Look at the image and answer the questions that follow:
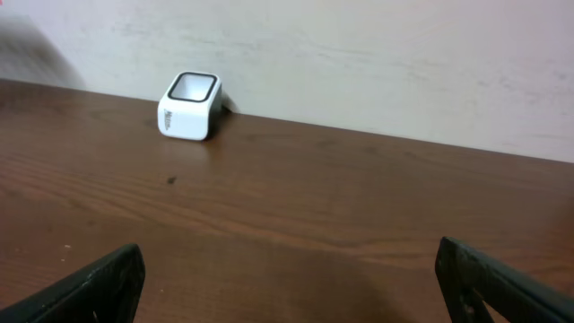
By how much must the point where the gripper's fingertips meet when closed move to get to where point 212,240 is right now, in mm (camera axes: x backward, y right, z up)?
(-219, -78, -52)

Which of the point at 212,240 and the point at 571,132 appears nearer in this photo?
the point at 212,240

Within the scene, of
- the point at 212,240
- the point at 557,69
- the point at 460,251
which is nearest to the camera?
the point at 460,251

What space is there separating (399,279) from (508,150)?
1.512ft

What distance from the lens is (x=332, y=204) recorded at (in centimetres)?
38.9

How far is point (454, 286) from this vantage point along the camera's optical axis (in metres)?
0.09

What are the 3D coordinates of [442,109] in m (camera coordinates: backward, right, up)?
(-0.558, 0.305, 0.097)

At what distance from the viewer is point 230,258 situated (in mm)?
296

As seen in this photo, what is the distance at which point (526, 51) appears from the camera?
0.49 meters

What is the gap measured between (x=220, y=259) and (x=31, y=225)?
0.21m

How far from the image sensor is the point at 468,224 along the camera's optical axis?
377 mm

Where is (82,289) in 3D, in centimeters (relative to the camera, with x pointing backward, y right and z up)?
(-6.8, -4.7, -3.0)

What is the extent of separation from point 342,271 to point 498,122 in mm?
475

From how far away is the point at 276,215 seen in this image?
358 mm

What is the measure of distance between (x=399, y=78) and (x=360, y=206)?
0.29 m

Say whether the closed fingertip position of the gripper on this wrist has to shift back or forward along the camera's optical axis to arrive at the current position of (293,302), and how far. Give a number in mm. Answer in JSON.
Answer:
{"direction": "forward", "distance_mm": 165}

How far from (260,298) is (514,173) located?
1.668 ft

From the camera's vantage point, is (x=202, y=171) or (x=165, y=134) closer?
(x=202, y=171)

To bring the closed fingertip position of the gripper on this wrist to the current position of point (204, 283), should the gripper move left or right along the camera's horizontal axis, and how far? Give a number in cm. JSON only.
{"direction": "left", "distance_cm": 7.4}

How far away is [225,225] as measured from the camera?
1.103 feet

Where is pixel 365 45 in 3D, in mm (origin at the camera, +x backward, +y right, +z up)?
(-523, 146, 207)

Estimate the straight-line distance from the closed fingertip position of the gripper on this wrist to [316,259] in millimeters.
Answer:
224

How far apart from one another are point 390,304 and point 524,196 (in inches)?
13.45

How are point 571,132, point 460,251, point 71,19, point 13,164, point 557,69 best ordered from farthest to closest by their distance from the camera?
point 71,19 > point 571,132 > point 557,69 > point 13,164 > point 460,251

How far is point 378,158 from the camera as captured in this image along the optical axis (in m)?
0.51

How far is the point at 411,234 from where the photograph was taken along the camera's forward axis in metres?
0.35
